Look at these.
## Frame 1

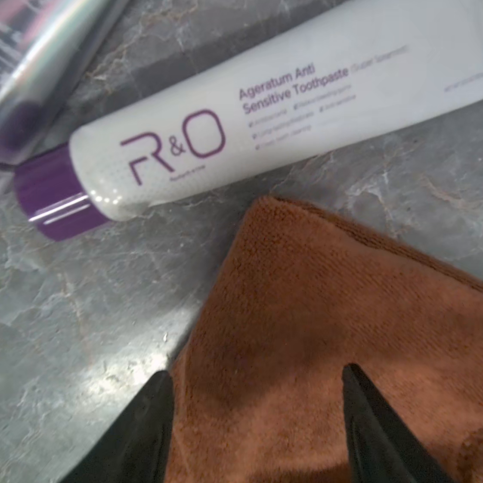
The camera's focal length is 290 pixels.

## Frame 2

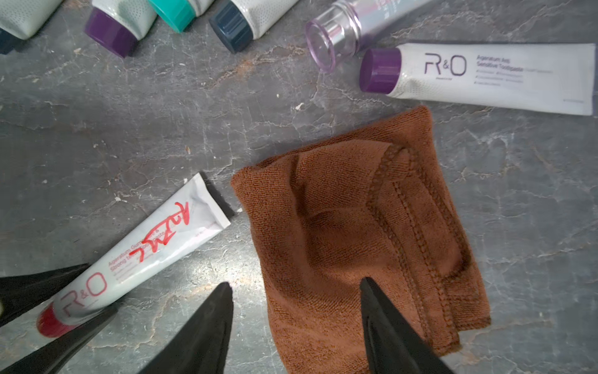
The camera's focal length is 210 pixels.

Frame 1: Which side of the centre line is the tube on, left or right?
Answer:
Right
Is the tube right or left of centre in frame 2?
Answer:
Right
